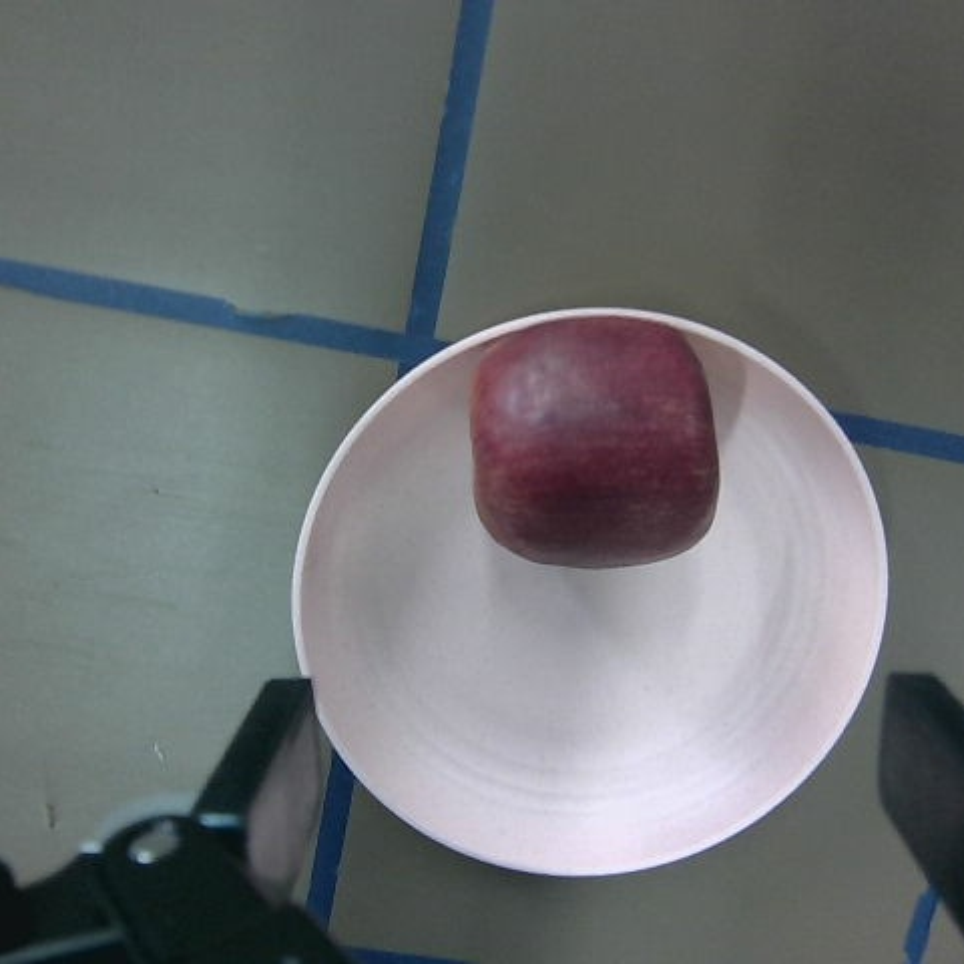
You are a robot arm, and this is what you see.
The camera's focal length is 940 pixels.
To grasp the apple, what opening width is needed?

6.7 cm, roughly.

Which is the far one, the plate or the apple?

That would be the plate.

